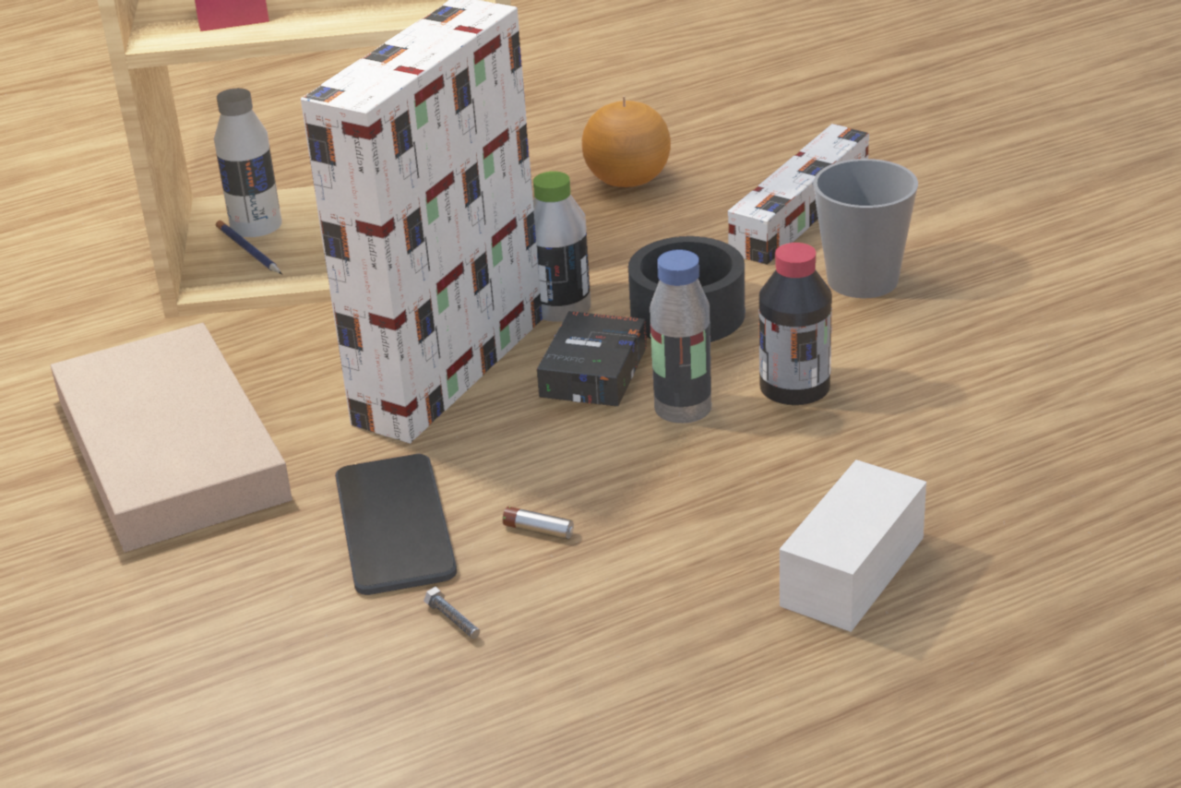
1. From the camera's point of view, is the block at (852, 544) or pixel (398, 414) farther away?
Pixel (398, 414).
2. The bottle at (795, 329) from pixel (122, 585), distance? Give it in centimetres.
52 cm.
3. Do you think the bolt at (450, 612) or pixel (498, 345) is closer to the camera?
The bolt at (450, 612).
